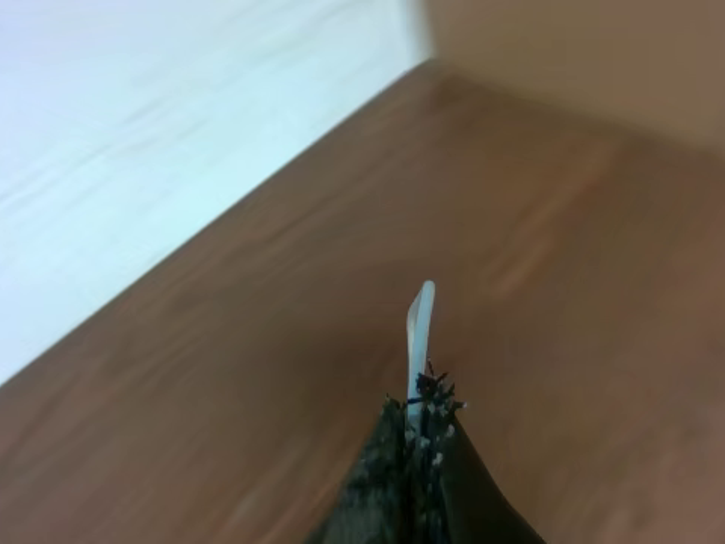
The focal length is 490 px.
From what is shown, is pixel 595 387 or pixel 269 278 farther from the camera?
pixel 269 278

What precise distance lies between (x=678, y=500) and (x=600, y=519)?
0.173 ft

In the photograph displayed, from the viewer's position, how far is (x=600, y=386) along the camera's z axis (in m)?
0.366

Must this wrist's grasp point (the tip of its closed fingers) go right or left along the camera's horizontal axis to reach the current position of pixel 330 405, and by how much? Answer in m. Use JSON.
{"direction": "left", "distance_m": 0.034}

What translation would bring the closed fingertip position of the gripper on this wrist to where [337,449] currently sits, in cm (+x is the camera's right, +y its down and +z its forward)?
(-2.7, 10.7, 30.0)

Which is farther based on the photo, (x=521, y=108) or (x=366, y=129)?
(x=366, y=129)

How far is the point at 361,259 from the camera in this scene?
20.45 inches

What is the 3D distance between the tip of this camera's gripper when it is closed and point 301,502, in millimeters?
320

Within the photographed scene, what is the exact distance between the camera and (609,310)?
402mm

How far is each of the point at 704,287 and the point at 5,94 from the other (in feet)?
2.012

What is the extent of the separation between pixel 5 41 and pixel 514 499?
53.3 centimetres

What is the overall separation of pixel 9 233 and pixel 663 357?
58.7cm

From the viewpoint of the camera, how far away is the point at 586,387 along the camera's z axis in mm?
368

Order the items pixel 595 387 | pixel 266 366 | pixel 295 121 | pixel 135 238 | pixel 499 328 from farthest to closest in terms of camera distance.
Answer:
pixel 295 121 > pixel 135 238 > pixel 266 366 > pixel 499 328 > pixel 595 387

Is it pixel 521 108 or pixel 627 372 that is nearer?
pixel 627 372

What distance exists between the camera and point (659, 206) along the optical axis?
0.454 m

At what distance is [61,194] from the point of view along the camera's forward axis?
0.496 m

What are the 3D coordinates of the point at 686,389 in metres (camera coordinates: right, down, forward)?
(0.242, 0.088, 0.346)

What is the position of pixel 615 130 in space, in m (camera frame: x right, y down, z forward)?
(0.287, -0.161, 0.532)

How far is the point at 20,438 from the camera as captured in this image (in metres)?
0.491

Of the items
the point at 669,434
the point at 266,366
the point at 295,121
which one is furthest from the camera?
the point at 295,121

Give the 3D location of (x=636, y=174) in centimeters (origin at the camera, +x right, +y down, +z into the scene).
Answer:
(28.5, -10.2, 48.6)

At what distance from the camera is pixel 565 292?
0.426 m

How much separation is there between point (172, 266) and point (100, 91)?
0.657 feet

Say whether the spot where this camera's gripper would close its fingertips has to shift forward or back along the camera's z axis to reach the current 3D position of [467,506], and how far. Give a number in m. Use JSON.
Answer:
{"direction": "back", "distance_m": 0.033}

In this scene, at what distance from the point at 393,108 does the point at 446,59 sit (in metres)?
0.103

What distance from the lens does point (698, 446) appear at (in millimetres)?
322
